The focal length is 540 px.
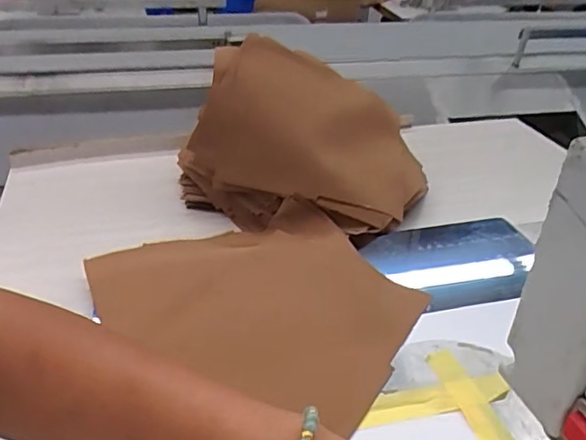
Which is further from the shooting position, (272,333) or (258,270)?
(258,270)

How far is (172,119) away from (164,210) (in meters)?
0.437

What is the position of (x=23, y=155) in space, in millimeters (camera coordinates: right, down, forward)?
(-369, -88, 742)

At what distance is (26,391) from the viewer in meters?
0.301

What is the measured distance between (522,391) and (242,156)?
0.449 metres

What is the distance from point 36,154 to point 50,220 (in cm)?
15.7

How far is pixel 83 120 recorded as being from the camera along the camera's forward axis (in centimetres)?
104.7

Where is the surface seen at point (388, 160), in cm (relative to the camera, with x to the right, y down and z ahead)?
(11.6, -7.3, 66.8)

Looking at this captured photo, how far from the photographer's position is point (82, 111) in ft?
3.413

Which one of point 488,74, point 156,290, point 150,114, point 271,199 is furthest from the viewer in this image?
point 488,74

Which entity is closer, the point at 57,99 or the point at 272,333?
the point at 272,333

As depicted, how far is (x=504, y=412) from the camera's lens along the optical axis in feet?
1.325

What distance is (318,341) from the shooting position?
45.7 cm

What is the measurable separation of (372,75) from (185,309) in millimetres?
942

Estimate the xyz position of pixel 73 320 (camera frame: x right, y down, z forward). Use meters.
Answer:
(-0.139, 0.063, 0.342)

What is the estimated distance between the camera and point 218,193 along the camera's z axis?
644 mm

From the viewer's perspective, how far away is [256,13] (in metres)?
2.212

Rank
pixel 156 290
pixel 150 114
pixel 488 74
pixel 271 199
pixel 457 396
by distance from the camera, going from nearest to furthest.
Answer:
pixel 457 396 → pixel 156 290 → pixel 271 199 → pixel 150 114 → pixel 488 74

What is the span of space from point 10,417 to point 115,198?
420 mm

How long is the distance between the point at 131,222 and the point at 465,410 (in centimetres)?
43.0

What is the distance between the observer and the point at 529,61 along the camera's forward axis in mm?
1397

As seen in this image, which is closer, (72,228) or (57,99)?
(72,228)

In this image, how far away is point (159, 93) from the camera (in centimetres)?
109.7
